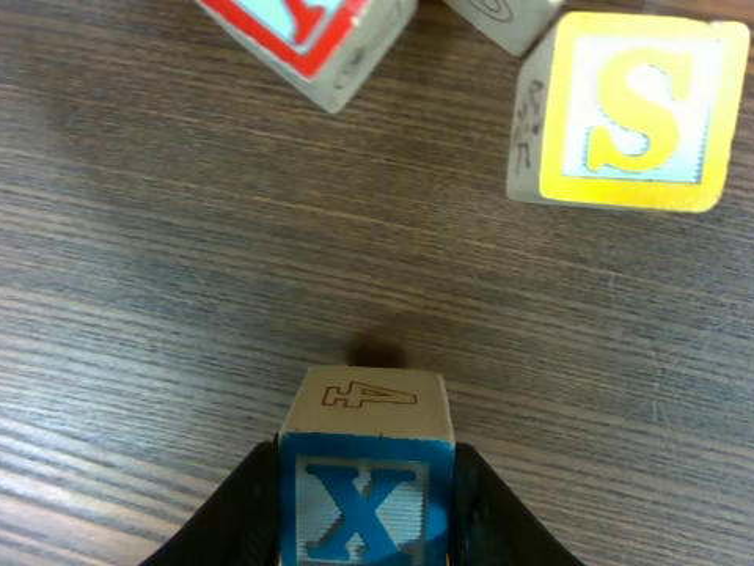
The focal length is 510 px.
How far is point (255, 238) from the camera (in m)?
0.12
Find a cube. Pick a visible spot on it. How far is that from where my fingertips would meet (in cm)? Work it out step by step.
Where the fingertips would meet: at (364, 469), depth ≈ 9.5 cm
Cube: at (365, 434), depth ≈ 8.3 cm
Forward = object depth - fingertip depth = 8.3 - 9.5 = -1.2 cm
Right of the fingertips ≈ 0.0 cm
Down from the fingertips ≈ -1.0 cm
Straight-line distance = sqrt(forward^2 + right^2 + down^2) = sqrt((-1.2)^2 + 0.0^2 + (-1.0)^2) = 1.6 cm
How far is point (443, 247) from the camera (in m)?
0.12
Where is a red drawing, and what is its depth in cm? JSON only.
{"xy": [362, 393], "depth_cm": 10.0}
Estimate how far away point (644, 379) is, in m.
0.12
